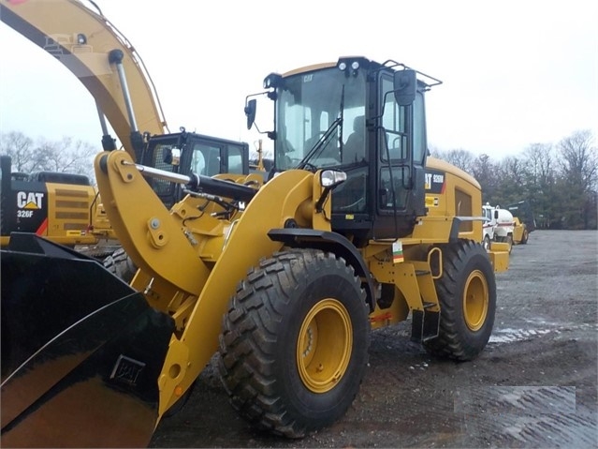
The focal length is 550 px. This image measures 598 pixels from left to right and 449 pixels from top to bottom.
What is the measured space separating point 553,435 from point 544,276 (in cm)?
1063

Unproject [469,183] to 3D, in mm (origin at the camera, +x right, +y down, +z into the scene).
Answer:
(2079, -503, 6703)

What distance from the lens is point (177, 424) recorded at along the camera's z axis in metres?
3.79

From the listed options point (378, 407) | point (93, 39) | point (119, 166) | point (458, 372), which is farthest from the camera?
point (93, 39)

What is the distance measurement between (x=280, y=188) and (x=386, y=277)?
179 centimetres

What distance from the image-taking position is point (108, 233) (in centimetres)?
968

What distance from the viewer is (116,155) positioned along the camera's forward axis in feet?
10.7

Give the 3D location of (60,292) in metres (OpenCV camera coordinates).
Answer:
(-1.23, 0.35, 2.83)

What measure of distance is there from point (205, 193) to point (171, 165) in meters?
4.23

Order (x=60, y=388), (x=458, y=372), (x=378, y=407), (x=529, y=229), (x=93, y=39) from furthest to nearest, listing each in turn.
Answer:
(x=529, y=229) > (x=93, y=39) > (x=458, y=372) > (x=378, y=407) > (x=60, y=388)

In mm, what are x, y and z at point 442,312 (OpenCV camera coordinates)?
(1422, 873, 5453)

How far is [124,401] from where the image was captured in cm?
286

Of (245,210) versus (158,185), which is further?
(158,185)

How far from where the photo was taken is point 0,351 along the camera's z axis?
288 centimetres

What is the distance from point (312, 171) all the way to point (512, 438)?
2.64 meters

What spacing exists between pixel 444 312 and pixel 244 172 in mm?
4863

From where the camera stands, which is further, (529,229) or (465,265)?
(529,229)

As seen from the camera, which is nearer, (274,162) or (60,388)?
(60,388)

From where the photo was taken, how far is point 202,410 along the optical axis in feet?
13.3

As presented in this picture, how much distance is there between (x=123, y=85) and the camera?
7.96 meters

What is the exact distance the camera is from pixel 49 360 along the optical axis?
273 cm

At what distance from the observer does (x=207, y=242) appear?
409cm

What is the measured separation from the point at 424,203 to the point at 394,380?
172 cm
